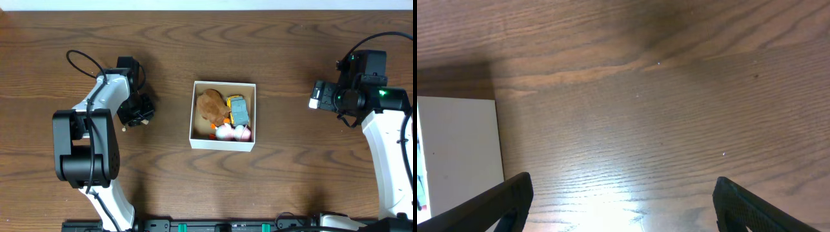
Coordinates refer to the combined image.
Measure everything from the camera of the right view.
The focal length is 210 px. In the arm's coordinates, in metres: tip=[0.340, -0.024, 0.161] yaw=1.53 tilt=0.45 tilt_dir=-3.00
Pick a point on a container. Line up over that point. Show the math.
Container: pixel (455, 154)
Spot straight below the gripper: (633, 144)
Gap right in the image: about -0.178 m
Gap up in the image: about -0.006 m
Image right, in the arm's axes = (cos(yaw), sin(yaw)) = (cos(1.53), sin(1.53)) = (0.041, 0.999)
Image up, in the arm's axes = (-sin(yaw), cos(yaw)) = (-0.999, 0.041)
Move = gap right * image right + gap up * image up = -0.178 * (0.041, 0.999) + (-0.006) * (-0.999, 0.041) = (-0.001, -0.178) m
New position = tip + move = (0.340, -0.024) + (-0.001, -0.178) = (0.339, -0.202) m
Distance to move = sqrt((-0.001)^2 + (-0.178)^2) = 0.178 m
Lined up before moving (within 0.02 m)? 0.178 >= 0.02, so no
